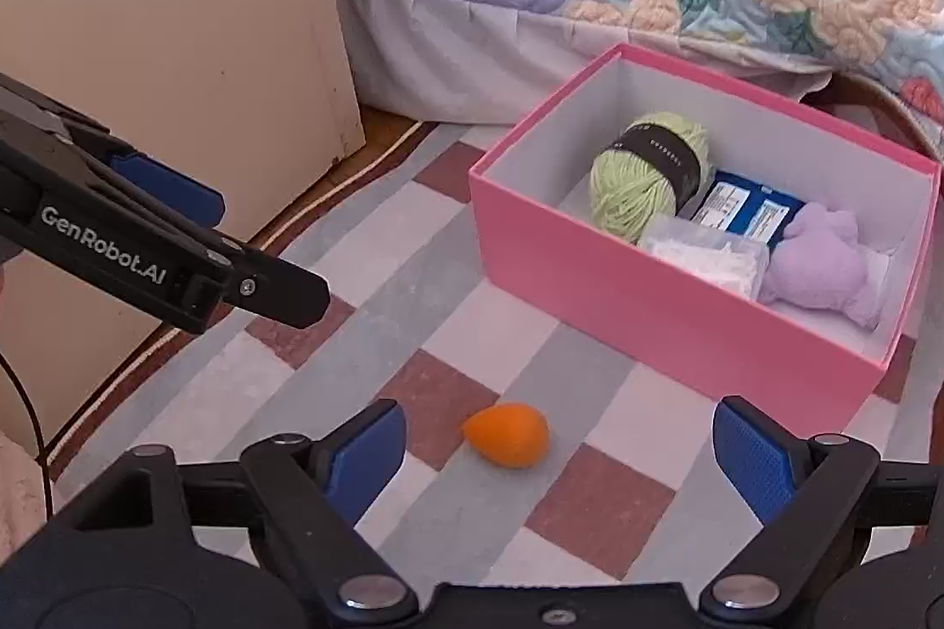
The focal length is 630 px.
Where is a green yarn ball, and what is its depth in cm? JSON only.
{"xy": [628, 193], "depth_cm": 45.6}
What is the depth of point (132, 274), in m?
0.117
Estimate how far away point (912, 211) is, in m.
0.440
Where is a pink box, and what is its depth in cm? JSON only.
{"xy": [807, 368], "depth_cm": 33.2}
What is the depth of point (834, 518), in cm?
6.8
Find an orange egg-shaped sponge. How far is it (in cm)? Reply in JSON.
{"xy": [510, 434], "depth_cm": 36.0}
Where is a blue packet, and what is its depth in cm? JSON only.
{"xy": [746, 208], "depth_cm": 49.7}
